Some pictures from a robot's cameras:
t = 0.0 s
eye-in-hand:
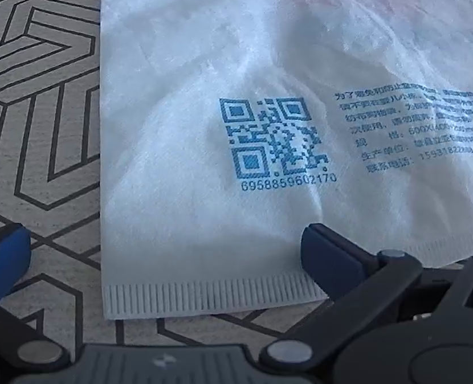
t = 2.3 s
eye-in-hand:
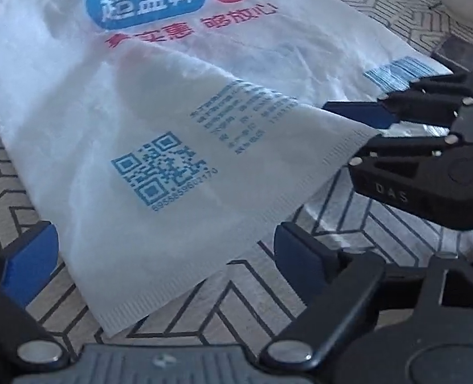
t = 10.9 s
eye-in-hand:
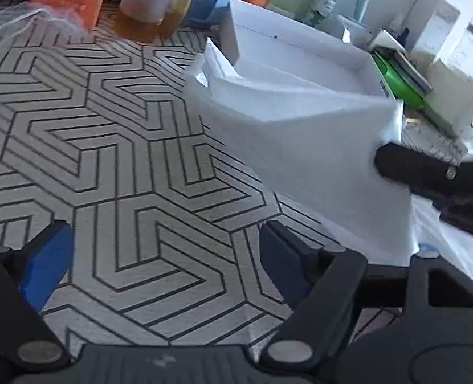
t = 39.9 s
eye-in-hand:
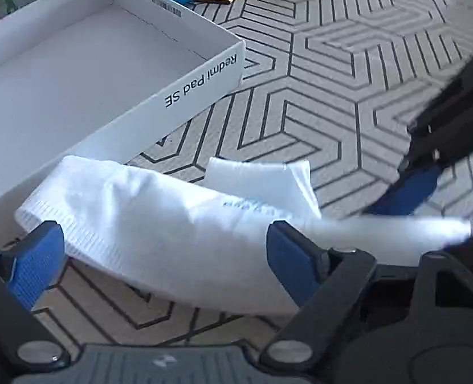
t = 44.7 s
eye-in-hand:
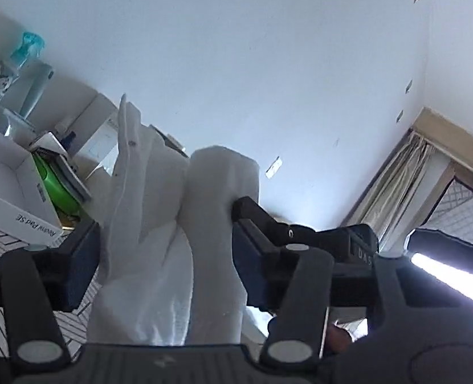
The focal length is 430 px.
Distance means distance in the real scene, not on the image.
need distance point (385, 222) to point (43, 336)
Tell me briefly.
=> Close to 315.2 cm.
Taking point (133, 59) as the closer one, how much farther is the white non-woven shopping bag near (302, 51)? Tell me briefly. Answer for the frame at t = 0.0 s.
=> Estimated 3.2 cm.
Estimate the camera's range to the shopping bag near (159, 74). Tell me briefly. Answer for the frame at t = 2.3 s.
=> Close to 29.2 cm.
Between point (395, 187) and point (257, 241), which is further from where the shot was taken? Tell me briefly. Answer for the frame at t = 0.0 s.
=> Probably point (395, 187).
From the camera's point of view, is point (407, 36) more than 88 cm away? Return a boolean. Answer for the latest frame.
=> true
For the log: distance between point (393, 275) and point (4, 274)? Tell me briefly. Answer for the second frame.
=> That's roughly 9.6 cm.
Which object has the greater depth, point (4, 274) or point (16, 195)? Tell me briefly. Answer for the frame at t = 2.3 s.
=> Point (16, 195) is more distant.
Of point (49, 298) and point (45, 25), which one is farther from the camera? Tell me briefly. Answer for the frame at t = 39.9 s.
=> Point (45, 25), it's more distant.
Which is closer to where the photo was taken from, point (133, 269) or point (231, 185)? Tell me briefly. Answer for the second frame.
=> Point (133, 269), I think.
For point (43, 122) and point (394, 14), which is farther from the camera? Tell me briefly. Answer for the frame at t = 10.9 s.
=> I'd go with point (394, 14).
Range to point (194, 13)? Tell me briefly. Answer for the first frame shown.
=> Estimated at 21.8 cm.
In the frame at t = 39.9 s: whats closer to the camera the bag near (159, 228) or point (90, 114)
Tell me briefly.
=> The closer one is the bag near (159, 228).
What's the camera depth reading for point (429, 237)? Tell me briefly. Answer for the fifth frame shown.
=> Around 273.7 cm.
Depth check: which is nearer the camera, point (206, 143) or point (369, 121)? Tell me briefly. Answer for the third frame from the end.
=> Point (369, 121) sits closer.
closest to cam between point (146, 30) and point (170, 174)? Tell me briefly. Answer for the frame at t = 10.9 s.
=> Looks like point (170, 174).
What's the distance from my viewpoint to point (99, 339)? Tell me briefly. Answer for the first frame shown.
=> 13.6 cm.
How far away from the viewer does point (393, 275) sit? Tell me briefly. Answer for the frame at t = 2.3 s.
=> I'd estimate 9.1 cm.
